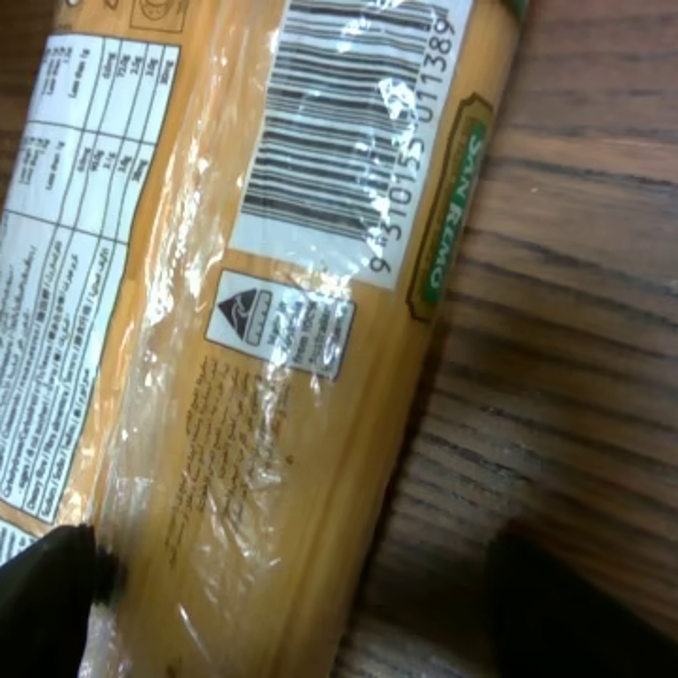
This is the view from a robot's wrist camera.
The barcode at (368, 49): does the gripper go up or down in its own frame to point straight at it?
up
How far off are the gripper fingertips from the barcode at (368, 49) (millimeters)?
77 mm
